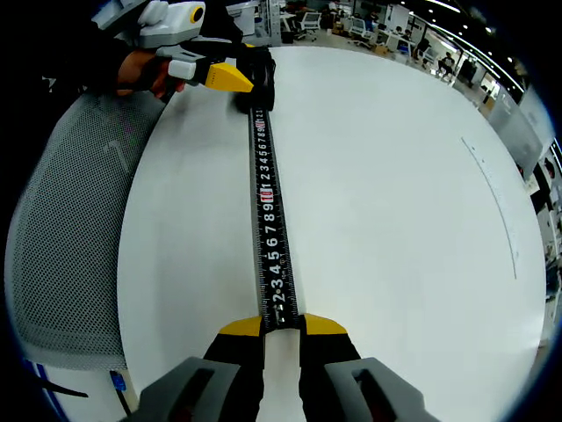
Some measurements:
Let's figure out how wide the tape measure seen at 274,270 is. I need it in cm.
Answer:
2.2 cm
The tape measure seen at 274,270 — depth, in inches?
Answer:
4.6 in
